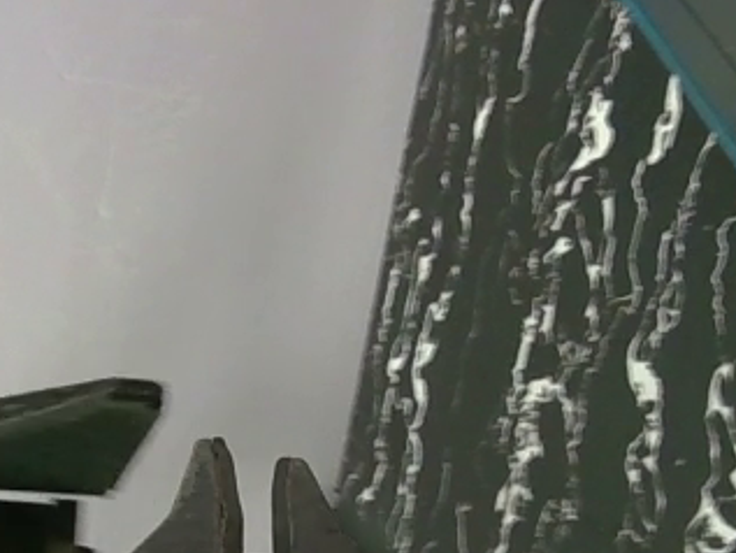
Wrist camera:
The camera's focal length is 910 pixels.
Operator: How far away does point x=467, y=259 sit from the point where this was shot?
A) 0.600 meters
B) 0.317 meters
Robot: A) 0.600 meters
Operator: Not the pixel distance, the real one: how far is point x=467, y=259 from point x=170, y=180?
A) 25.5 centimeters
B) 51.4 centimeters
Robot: A) 25.5 centimeters
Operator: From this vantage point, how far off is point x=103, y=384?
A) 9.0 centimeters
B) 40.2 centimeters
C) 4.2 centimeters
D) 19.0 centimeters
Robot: D) 19.0 centimeters
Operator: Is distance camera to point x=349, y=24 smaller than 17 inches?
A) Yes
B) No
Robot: B) No
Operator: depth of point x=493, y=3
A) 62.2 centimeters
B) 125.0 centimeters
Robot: A) 62.2 centimeters
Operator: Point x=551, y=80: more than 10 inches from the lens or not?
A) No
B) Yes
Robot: B) Yes
